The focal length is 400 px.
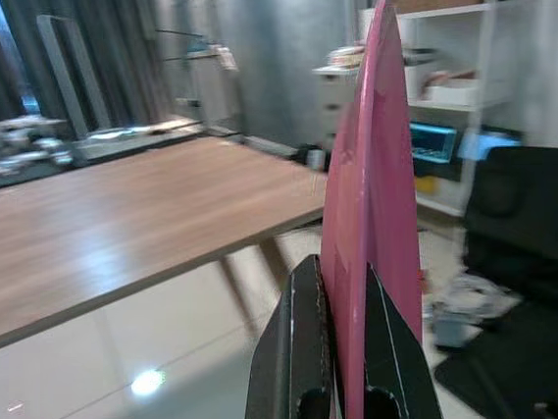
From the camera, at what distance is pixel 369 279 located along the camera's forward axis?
81mm

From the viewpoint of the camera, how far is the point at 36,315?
41.1 centimetres

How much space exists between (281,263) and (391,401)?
0.637 m

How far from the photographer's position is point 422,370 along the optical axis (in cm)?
6.8

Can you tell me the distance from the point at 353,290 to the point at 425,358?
0.018 metres

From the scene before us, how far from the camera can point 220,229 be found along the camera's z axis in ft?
1.773

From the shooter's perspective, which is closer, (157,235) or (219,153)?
(157,235)

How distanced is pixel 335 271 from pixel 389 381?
2.4 centimetres

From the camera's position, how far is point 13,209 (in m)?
0.814

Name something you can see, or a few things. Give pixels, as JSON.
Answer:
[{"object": "plate", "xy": [370, 173]}]

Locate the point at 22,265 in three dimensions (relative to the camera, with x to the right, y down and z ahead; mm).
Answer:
(-338, 74, 533)

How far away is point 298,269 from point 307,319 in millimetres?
18

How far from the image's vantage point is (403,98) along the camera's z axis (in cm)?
15.5

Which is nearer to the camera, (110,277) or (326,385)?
(326,385)

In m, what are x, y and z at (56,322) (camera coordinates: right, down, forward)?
(-0.229, 0.116, 0.416)

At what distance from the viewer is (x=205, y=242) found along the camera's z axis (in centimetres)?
50.9

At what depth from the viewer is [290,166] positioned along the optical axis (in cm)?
77.3
